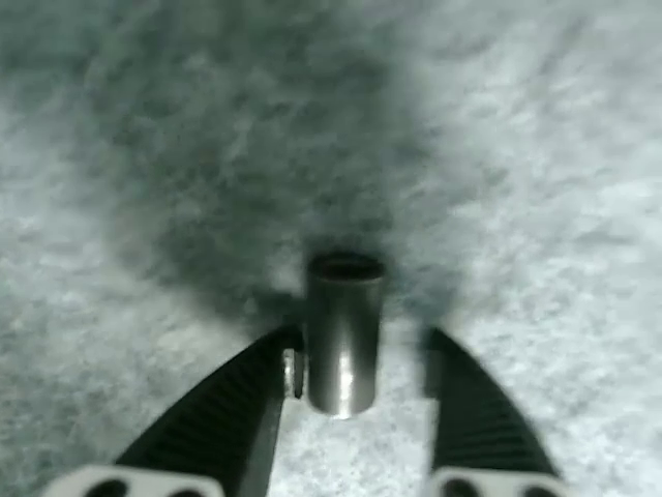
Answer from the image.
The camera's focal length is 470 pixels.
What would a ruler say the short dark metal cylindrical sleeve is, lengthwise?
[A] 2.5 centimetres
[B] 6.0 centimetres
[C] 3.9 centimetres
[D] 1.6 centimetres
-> C
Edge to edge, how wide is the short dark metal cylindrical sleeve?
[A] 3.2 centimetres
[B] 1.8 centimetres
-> B
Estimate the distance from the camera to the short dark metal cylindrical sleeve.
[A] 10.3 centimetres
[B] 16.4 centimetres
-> A
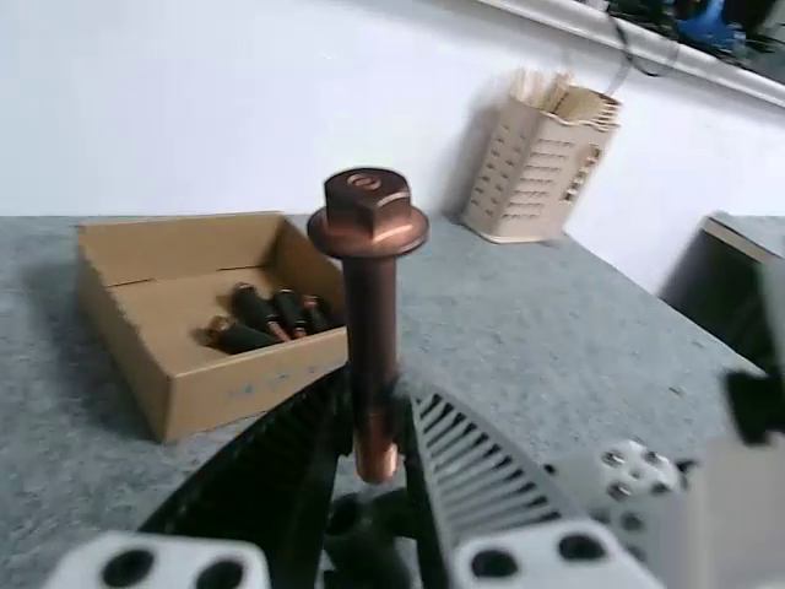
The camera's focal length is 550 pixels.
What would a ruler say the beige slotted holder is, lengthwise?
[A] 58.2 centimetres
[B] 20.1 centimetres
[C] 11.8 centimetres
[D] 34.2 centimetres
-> B
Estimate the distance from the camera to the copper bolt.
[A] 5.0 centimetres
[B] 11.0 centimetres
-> B
